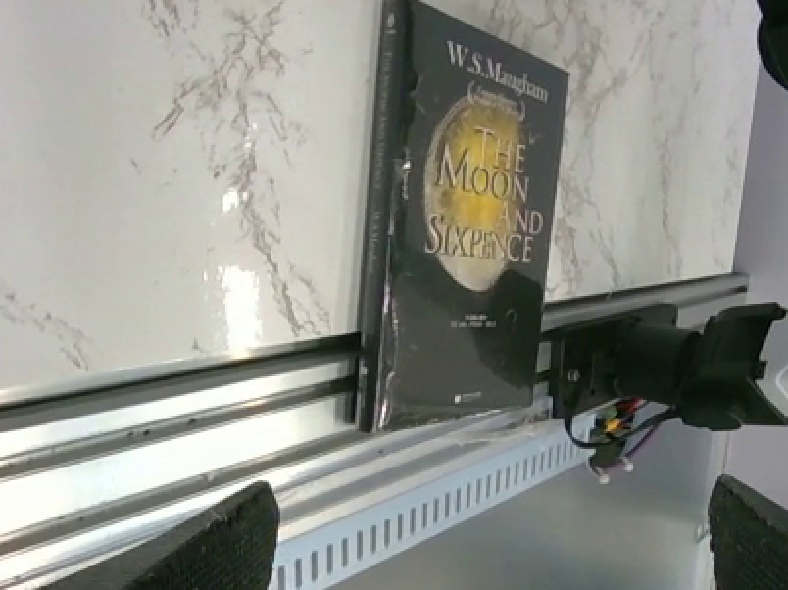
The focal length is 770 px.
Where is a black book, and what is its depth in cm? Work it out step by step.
Position in the image: (471, 108)
Edge pixels: (443, 419), (476, 30)
Span in the image = √((476 - 443)² + (419 - 30)²) = 390 px
True span ≈ 21.2 cm
Distance = focal length × true span / span in the image = 770 × 21.2 / 390 = 41.9 cm
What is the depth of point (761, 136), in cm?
81.0
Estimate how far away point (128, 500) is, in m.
0.319
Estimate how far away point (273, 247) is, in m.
0.353
